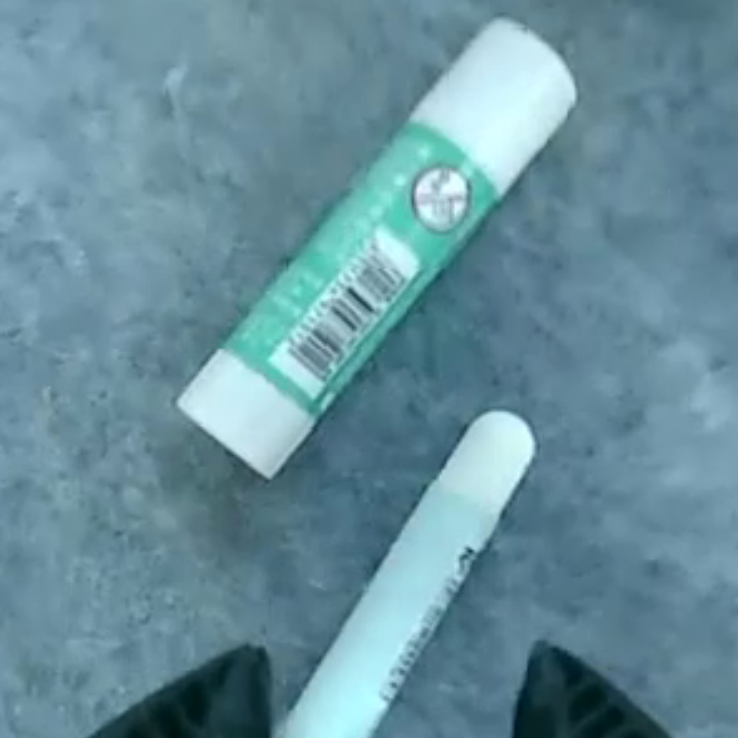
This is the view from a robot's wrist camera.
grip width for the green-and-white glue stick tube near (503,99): 2.0 centimetres
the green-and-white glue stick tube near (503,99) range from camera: 18.5 centimetres
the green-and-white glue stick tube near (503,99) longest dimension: 8.5 centimetres
